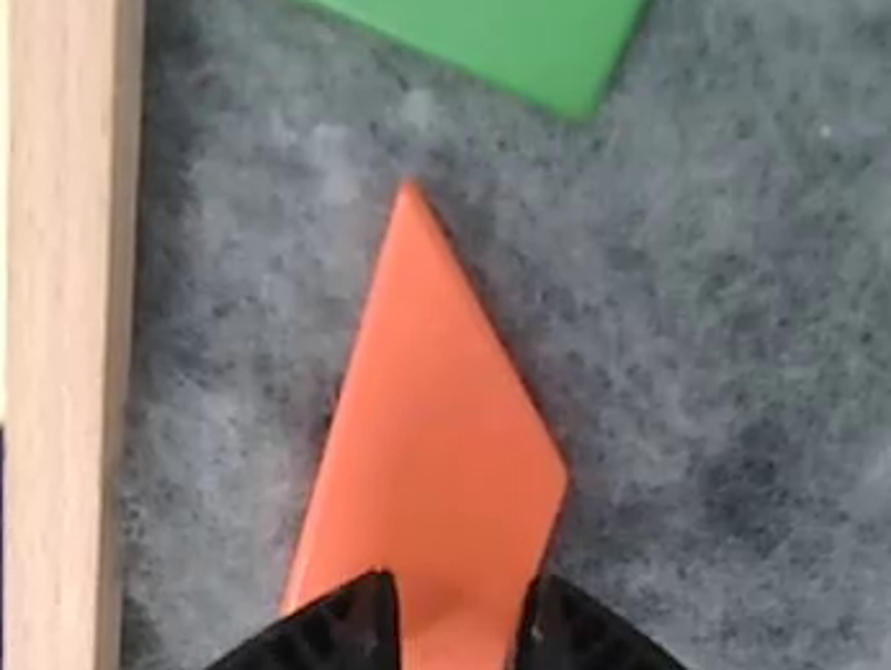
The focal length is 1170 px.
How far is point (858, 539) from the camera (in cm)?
13.5
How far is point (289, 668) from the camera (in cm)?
11.3
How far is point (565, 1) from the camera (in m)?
0.111
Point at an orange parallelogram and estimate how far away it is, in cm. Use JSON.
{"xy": [426, 459], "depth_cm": 12.7}
